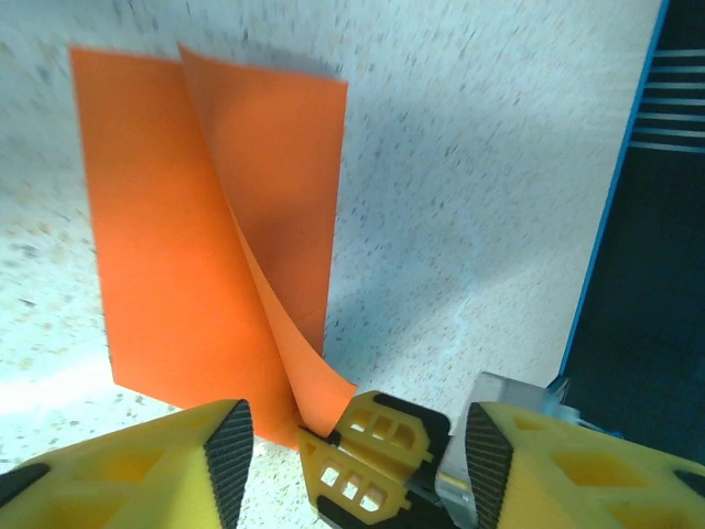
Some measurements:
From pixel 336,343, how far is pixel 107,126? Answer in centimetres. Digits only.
14.8
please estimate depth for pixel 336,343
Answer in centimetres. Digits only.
22.9
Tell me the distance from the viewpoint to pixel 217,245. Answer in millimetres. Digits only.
159
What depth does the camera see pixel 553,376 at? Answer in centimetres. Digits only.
61.7
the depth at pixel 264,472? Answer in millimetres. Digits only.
217
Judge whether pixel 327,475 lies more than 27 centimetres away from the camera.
no
